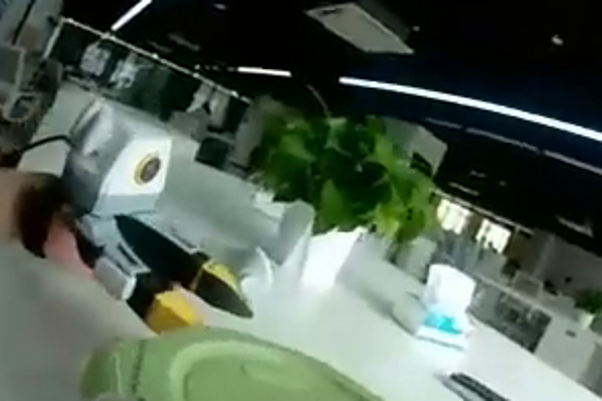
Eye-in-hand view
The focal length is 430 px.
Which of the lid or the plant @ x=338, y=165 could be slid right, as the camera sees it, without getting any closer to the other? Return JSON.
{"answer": "the plant"}
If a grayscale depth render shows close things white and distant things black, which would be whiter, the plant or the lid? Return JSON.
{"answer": "the lid"}
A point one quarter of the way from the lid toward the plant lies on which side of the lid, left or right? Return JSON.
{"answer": "right"}
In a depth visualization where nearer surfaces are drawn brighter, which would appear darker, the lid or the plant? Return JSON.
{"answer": "the plant"}
